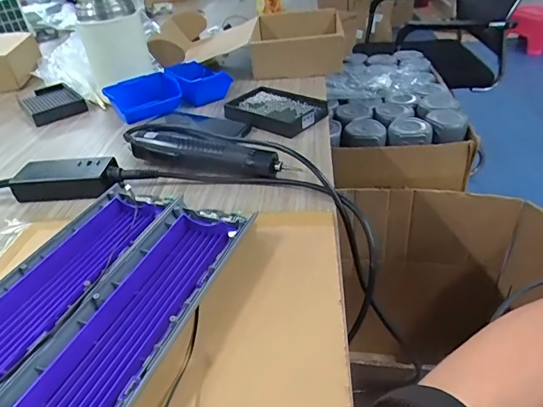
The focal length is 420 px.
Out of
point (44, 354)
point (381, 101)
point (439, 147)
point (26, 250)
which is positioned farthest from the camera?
point (381, 101)

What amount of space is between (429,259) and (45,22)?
1434mm

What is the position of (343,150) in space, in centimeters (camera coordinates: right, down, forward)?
(14.6, -10.8, 85.2)

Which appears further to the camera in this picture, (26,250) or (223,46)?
(223,46)

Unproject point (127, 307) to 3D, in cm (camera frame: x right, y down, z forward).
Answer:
(-11.5, 8.3, 33.5)

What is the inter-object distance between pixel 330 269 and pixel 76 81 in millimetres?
675

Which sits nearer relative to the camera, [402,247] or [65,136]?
[65,136]

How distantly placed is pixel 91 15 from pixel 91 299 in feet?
1.899

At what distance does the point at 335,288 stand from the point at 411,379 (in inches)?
10.39

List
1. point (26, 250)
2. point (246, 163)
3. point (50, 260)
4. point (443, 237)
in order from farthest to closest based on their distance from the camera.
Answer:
point (443, 237) → point (246, 163) → point (26, 250) → point (50, 260)

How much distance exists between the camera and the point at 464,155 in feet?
2.768

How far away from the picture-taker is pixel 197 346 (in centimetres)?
31.1

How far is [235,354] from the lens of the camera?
0.997 feet

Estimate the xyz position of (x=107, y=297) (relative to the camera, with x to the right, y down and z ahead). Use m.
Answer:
(-0.129, 0.074, 0.331)

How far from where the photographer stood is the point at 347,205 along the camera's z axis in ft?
1.506

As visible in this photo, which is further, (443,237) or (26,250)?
(443,237)

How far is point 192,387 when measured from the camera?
28.3cm

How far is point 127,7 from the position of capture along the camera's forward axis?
0.728m

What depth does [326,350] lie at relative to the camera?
0.995 feet

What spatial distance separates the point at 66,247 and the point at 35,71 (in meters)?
0.804

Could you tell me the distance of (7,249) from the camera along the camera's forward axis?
43.3 cm

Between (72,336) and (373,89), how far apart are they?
95.9 cm

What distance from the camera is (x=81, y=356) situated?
298 mm
